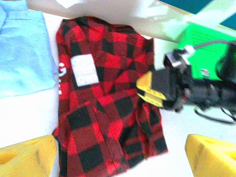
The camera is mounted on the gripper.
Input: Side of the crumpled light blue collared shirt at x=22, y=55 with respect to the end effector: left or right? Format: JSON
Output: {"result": "left"}
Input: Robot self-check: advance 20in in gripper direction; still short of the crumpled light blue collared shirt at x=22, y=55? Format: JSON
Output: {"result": false}
